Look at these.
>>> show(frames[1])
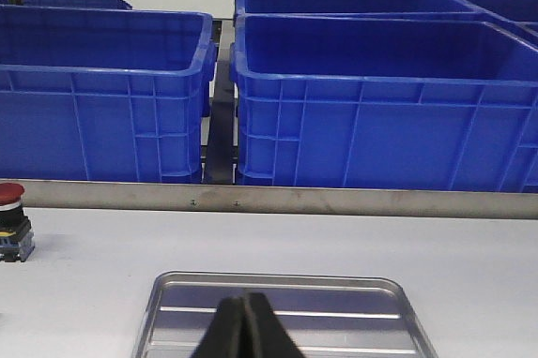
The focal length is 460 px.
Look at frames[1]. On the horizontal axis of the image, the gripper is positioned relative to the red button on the right.
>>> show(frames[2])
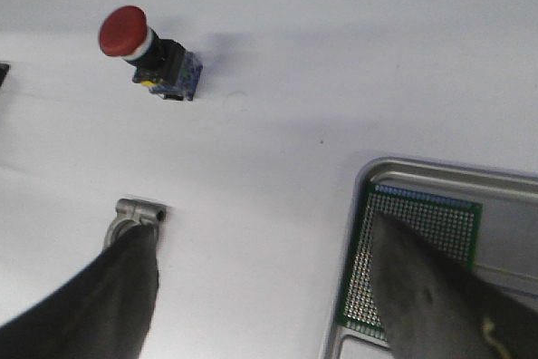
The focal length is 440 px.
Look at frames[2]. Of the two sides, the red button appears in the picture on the left.
